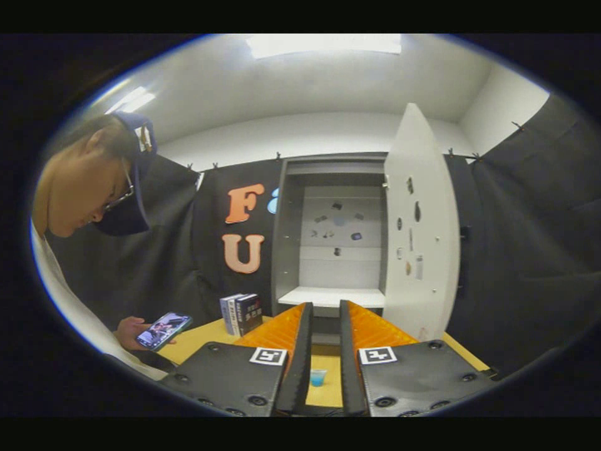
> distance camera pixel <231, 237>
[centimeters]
140 cm.
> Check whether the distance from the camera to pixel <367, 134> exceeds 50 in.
Yes.
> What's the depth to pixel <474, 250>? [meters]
0.89 m.
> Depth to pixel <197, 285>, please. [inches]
54 in.
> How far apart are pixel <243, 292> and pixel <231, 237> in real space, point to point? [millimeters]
448 mm.
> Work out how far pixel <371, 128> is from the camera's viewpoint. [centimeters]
192 cm.
